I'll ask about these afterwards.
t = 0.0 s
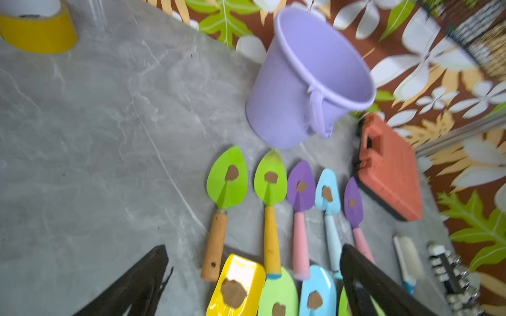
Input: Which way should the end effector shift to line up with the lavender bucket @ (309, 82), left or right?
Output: right
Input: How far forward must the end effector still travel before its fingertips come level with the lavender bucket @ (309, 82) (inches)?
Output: 7.4 inches
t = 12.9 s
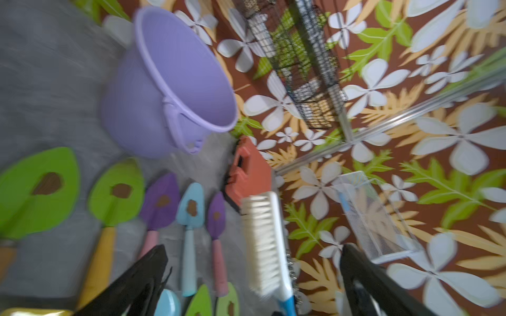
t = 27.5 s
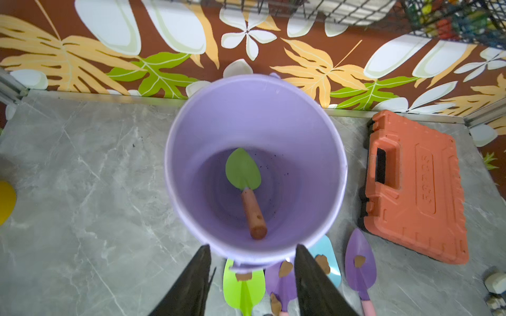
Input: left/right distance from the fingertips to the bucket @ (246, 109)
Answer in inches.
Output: left 0.3 inches
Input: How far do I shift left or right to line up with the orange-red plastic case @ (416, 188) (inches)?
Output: right 13.0 inches
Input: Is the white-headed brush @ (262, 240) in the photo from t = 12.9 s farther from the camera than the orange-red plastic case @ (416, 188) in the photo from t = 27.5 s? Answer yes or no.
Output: no
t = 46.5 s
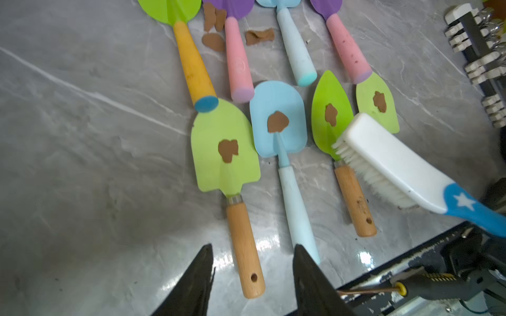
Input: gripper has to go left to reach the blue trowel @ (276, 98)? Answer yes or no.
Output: no
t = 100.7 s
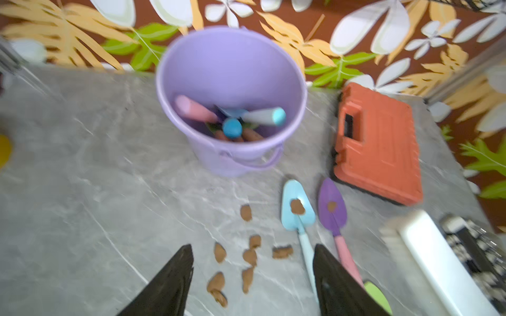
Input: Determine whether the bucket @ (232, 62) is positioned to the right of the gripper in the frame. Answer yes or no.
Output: no
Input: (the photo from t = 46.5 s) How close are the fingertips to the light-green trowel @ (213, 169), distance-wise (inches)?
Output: 4.5 inches
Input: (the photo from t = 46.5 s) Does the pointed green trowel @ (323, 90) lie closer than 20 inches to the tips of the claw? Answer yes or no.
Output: yes
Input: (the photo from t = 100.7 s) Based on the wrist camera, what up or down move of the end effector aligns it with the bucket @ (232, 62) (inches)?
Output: up 3.3 inches
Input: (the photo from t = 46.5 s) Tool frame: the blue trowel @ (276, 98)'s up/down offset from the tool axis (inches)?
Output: up 1.9 inches
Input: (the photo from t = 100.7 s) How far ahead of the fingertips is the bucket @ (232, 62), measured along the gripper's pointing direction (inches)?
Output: 11.5 inches
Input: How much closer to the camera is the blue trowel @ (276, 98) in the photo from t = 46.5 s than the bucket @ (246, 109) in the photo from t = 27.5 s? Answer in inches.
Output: 1.8 inches
